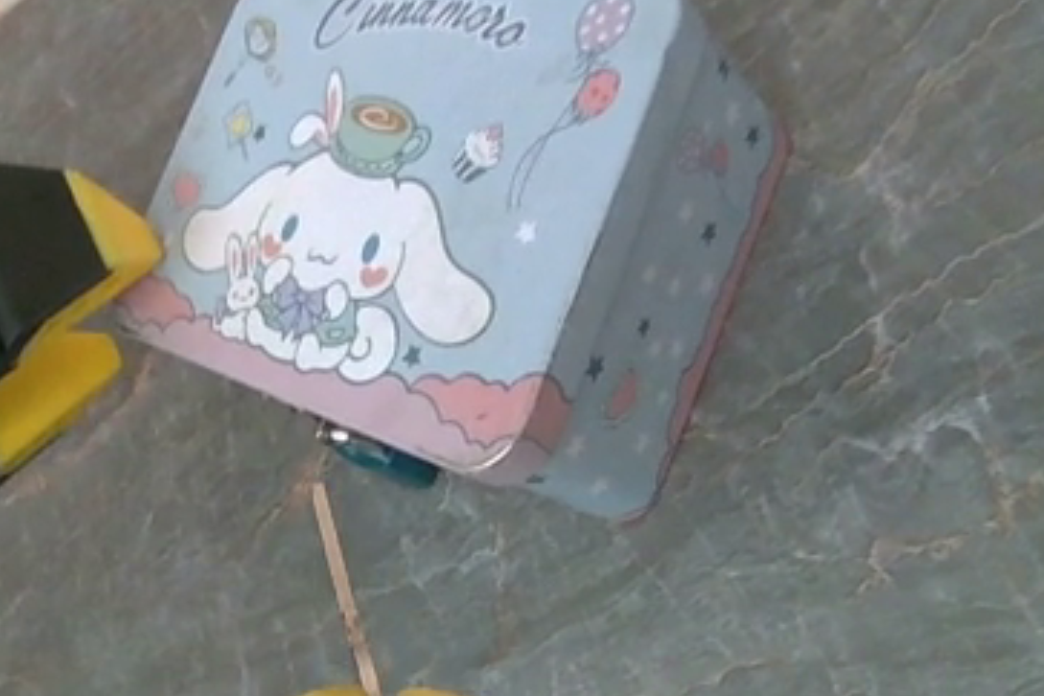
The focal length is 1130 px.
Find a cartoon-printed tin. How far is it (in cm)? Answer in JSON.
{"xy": [461, 202], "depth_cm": 28.5}
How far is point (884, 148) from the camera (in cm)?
30.1
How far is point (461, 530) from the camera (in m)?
0.35
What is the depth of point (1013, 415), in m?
0.26
